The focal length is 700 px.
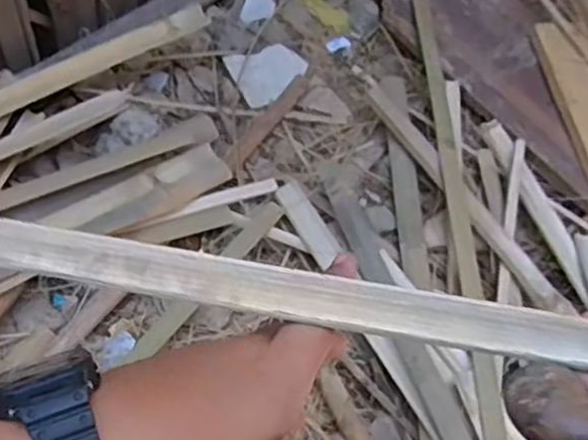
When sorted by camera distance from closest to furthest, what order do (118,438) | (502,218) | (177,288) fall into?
(118,438) < (177,288) < (502,218)

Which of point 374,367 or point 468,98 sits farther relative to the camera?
point 468,98

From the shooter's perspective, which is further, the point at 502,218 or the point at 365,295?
the point at 502,218

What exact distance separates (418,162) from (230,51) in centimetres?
31.7

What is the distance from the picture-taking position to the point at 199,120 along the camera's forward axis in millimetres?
962

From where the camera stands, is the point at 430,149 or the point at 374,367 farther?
the point at 430,149

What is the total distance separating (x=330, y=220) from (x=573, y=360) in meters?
0.63

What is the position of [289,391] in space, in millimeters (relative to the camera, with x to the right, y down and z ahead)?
(-2, 70, 283)

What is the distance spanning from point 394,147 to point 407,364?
1.098 feet

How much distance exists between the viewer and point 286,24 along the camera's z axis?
1144 mm

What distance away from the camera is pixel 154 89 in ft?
3.34

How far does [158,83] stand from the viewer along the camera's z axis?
1019 millimetres

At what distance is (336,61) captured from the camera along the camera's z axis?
1130mm

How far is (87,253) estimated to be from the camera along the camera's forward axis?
0.993 feet

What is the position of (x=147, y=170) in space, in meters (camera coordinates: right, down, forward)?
(-0.193, -0.064, 0.909)

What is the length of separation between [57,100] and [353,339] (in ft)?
1.63

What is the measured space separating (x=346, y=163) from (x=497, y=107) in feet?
0.78

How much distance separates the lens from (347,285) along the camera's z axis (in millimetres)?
311

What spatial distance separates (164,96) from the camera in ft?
3.28

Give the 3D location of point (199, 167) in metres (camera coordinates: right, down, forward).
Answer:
(-0.126, -0.067, 0.916)

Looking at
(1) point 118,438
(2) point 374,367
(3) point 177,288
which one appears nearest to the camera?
(1) point 118,438

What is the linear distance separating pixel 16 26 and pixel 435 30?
24.12 inches

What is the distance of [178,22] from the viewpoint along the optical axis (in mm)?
946
